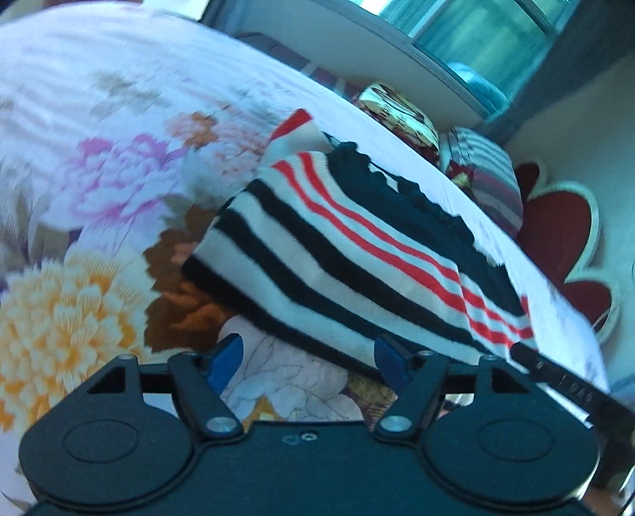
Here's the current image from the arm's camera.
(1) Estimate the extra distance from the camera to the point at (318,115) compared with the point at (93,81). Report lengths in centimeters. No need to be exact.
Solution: 19 centimeters
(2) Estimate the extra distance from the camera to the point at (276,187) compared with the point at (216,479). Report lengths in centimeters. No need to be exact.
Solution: 15 centimeters
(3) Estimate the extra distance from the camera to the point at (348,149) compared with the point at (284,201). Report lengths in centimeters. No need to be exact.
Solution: 11 centimeters
